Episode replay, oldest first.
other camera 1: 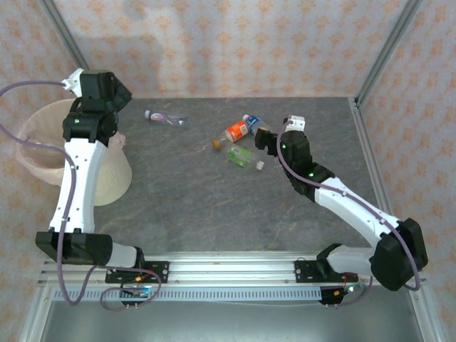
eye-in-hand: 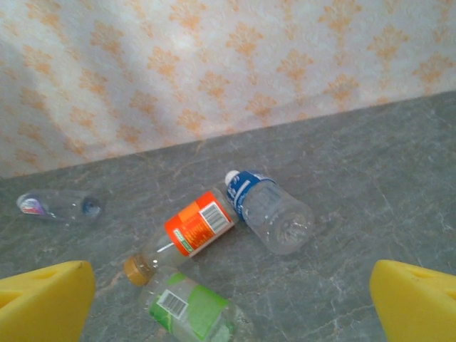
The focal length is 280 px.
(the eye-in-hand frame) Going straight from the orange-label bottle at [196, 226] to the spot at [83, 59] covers 35.6 cm.
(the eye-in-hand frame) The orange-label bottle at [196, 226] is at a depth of 35.0 cm.
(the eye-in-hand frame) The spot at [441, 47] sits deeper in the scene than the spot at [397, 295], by 34.8 cm.
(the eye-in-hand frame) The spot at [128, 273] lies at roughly 34.9 cm from the camera.
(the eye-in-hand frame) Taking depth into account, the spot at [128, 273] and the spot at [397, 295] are 33.6 cm apart.
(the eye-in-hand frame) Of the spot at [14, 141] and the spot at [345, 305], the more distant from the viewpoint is the spot at [14, 141].
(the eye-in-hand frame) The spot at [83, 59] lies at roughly 47.4 cm from the camera.
